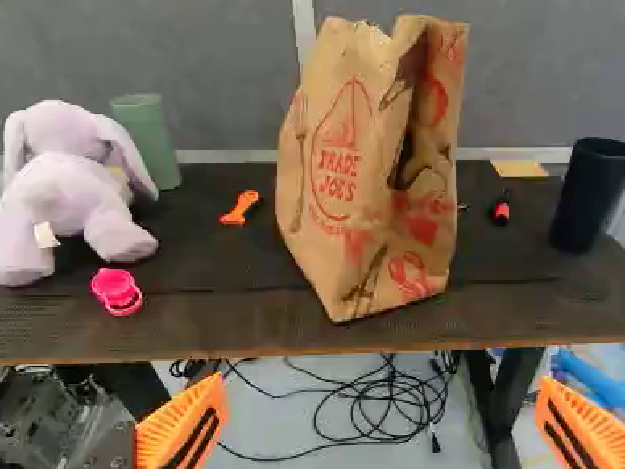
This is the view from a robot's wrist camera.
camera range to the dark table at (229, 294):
23.3 inches.
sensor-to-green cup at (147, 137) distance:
33.3 inches.
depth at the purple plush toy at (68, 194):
25.0 inches.
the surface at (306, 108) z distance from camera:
24.5 inches.
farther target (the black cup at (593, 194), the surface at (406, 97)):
The black cup at (593, 194).
